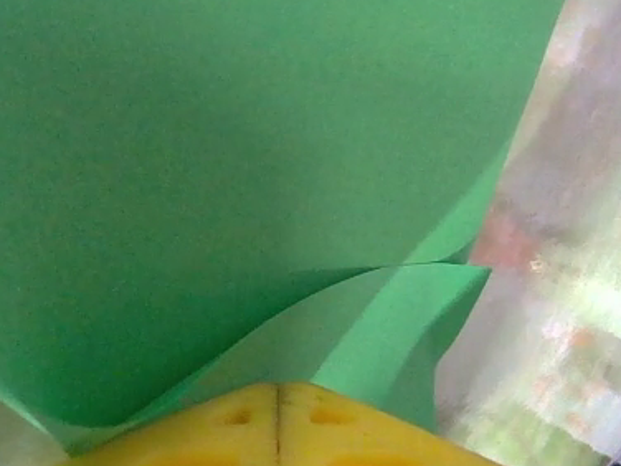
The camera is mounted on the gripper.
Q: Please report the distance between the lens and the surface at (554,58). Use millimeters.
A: About 126 mm from the camera.
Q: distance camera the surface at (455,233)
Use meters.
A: The surface at (455,233) sits about 0.120 m away.
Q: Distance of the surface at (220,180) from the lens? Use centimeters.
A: The surface at (220,180) sits about 7.1 cm away.
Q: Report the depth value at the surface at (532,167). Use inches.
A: I'd say 5.5 in.
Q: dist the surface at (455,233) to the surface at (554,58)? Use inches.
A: The distance is about 1.6 in.
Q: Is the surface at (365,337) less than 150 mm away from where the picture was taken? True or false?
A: True
